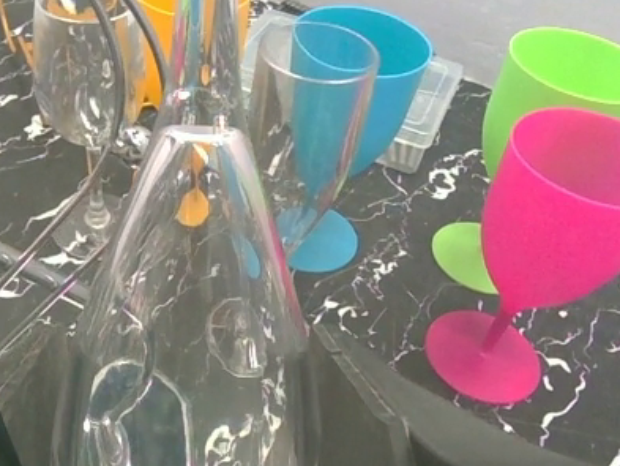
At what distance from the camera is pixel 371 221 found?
0.555 m

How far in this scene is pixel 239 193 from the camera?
4.74 inches

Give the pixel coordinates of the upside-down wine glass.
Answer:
(191, 324)

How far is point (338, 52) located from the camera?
41.2cm

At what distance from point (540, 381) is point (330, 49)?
25.2 cm

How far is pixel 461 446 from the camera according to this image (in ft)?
0.256

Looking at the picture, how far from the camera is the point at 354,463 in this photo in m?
0.102

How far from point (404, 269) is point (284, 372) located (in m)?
0.402

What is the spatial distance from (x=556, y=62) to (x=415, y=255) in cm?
16.2

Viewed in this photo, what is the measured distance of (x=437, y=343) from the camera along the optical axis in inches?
18.66

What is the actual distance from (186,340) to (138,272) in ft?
0.050

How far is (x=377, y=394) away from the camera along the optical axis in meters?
0.098

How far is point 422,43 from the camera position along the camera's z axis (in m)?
0.432

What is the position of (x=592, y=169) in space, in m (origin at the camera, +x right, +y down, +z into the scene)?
(0.152, -0.034, 0.404)

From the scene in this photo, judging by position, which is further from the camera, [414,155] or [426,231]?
[414,155]

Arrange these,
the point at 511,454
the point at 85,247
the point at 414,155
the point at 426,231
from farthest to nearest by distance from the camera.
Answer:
the point at 414,155 → the point at 426,231 → the point at 85,247 → the point at 511,454

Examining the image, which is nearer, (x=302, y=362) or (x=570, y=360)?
(x=302, y=362)

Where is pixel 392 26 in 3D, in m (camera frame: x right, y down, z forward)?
(0.049, -0.130, 0.446)
